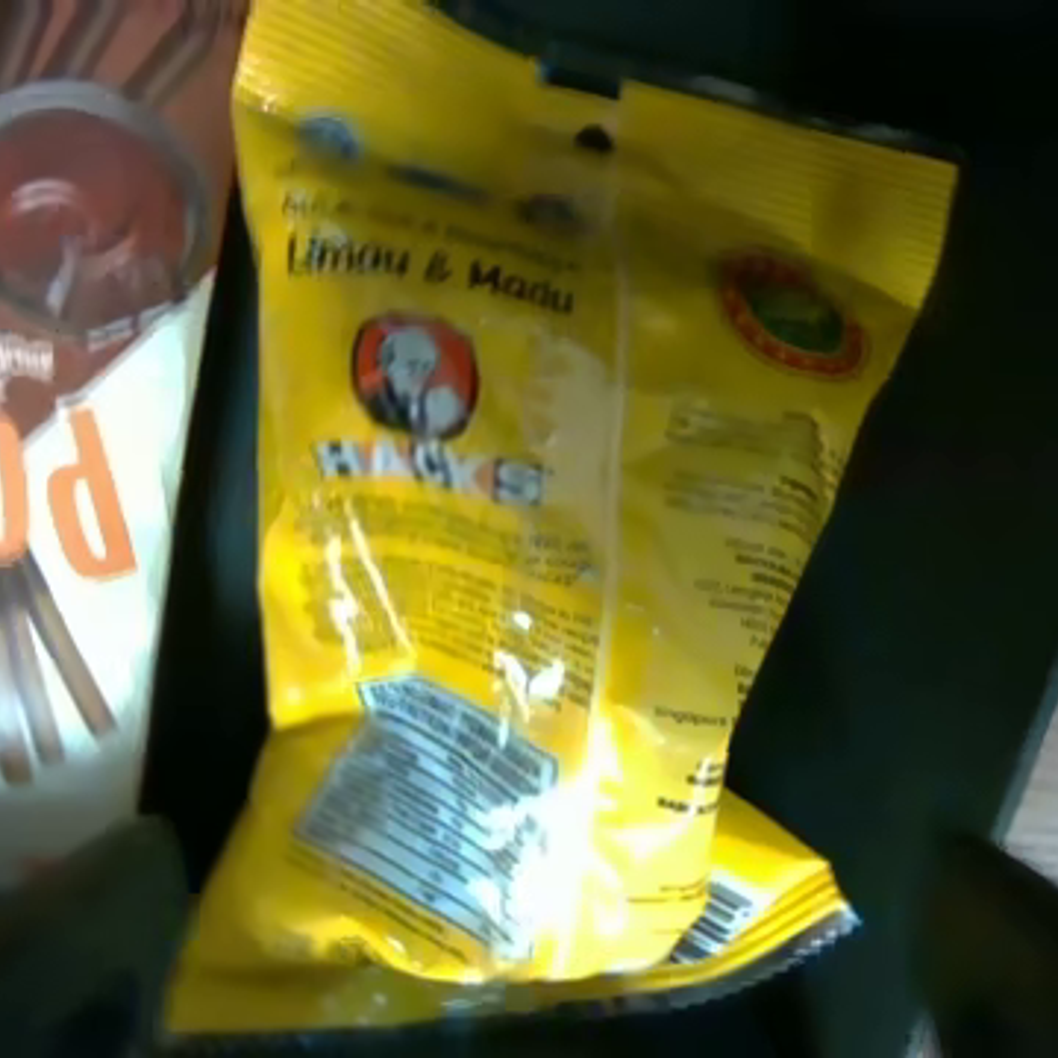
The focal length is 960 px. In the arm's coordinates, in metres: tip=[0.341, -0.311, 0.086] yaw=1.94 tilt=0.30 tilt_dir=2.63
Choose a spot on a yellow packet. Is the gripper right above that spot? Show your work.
Yellow packet: pixel (598, 283)
Going straight down, the gripper lands at: (471, 719)
Gap right in the picture ≈ 0.021 m
Gap up in the picture ≈ 0.056 m
Picture right, in the arm's axes = (cos(yaw), sin(yaw)) = (cos(1.94), sin(1.94)) = (-0.361, 0.933)
Picture up, in the arm's axes = (-sin(yaw), cos(yaw)) = (-0.933, -0.361)
Move = gap right × picture right + gap up × picture up = 0.021 × (-0.361, 0.933) + 0.056 × (-0.933, -0.361) = (-0.060, -0.001) m
Goal = tip + move = (0.341, -0.311) + (-0.060, -0.001) = (0.281, -0.312) m
Length of the move = √((-0.060)² + (-0.001)²) = 0.060 m
Lined up (within 0.02 m)? 0.060 ≥ 0.02, so no
